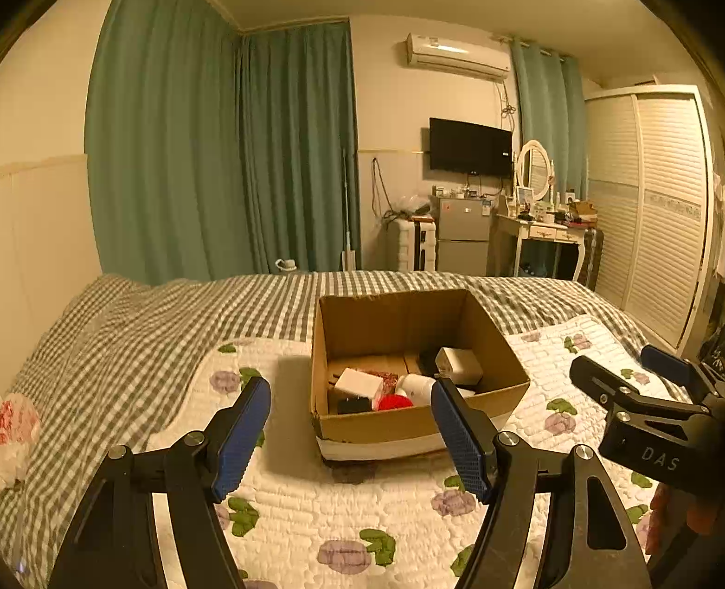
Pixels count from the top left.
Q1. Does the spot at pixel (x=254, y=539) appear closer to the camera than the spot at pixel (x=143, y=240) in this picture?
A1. Yes.

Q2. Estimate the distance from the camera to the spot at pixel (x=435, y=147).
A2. Approximately 1.98 meters.

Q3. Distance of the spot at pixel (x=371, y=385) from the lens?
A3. Approximately 0.34 meters.

